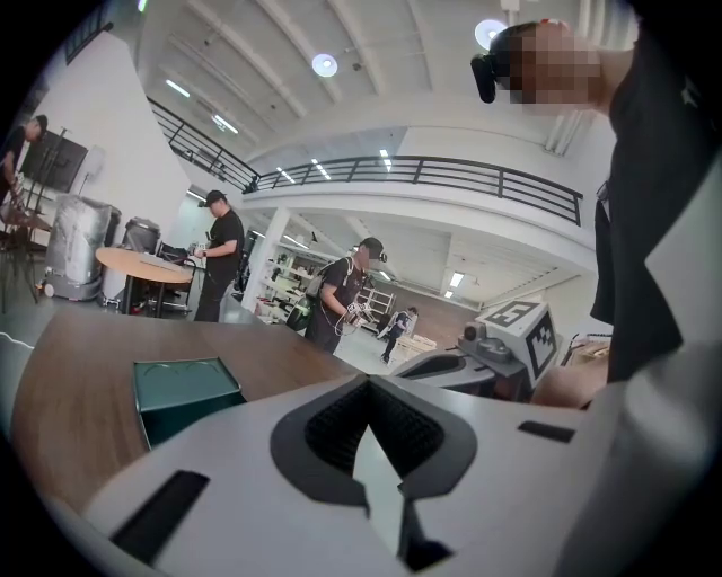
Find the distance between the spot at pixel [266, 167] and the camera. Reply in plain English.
Close to 607 centimeters.

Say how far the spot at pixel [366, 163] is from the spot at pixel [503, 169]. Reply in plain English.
Roughly 243 centimeters.

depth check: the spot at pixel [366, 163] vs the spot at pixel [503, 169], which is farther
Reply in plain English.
The spot at pixel [366, 163] is further.

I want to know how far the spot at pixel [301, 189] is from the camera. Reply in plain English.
The camera is 290 centimeters from the spot at pixel [301, 189].

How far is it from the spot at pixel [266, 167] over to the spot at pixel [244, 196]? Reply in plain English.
Roughly 369 centimeters in a straight line.

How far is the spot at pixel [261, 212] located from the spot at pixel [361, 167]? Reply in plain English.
I get 291 centimeters.

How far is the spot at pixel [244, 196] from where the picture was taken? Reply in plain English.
392 centimeters.

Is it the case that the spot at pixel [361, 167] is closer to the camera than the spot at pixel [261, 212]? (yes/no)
Yes.

